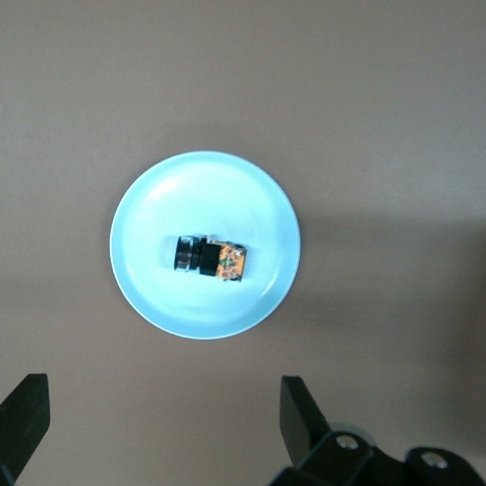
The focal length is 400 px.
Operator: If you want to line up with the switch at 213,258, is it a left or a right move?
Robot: right
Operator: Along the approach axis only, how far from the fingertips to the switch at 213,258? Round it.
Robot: approx. 22 centimetres
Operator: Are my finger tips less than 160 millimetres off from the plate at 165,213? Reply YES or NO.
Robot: NO
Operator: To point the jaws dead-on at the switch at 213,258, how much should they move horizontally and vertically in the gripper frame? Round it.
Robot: right by 3 centimetres, up by 3 centimetres
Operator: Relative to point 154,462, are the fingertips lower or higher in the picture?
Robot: higher
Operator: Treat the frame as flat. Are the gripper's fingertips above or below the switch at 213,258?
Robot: below
